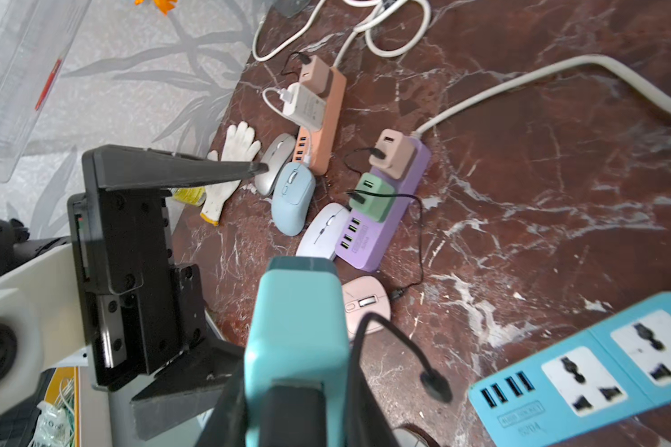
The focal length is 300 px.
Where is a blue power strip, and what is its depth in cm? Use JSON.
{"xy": [642, 376], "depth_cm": 20.1}
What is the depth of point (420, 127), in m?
0.38
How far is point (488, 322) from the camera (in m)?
0.29
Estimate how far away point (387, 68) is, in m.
0.45
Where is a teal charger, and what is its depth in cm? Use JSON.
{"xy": [299, 352], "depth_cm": 7.0}
